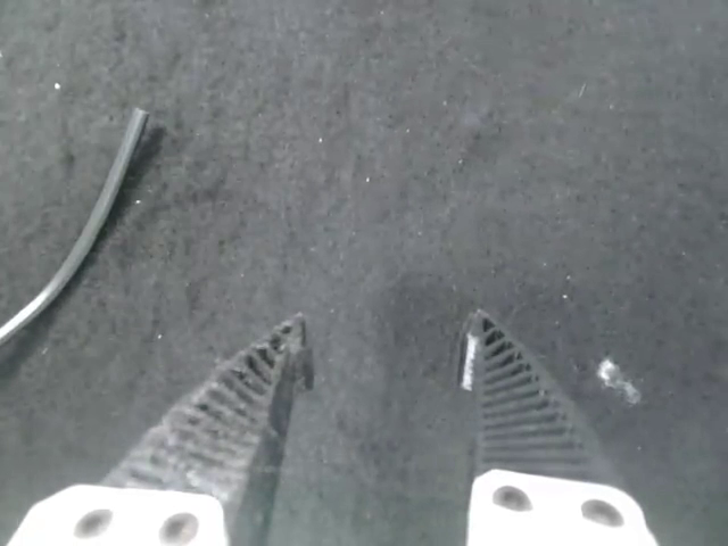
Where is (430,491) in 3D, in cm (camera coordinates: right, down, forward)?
(2.1, 6.5, 14.8)

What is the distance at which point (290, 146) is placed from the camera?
0.16 m

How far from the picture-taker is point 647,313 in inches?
5.74

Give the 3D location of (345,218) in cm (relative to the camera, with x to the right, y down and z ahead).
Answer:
(-0.4, -1.4, 15.4)

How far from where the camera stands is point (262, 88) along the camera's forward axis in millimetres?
158

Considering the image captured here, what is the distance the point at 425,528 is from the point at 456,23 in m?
0.15

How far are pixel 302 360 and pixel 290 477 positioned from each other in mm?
52

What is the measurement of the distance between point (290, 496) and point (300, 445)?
0.049 ft

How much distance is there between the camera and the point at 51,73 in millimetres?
163

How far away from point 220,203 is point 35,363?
0.247 ft

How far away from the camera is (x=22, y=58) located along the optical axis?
0.16m

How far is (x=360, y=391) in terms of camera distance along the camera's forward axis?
15.1 centimetres

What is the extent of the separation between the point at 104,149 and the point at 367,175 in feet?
0.27

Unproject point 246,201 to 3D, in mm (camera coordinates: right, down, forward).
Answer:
(-34, -19, 156)

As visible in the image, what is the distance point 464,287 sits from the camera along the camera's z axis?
0.15 metres

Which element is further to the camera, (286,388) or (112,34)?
(112,34)

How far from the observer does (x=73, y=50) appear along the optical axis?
163 millimetres

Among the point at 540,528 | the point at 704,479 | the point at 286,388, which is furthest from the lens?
the point at 704,479

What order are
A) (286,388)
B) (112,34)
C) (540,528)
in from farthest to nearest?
1. (112,34)
2. (286,388)
3. (540,528)

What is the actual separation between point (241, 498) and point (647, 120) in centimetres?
14.5

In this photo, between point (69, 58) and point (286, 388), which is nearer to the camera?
point (286, 388)

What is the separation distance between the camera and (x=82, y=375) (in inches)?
6.21

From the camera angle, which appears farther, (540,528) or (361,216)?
(361,216)
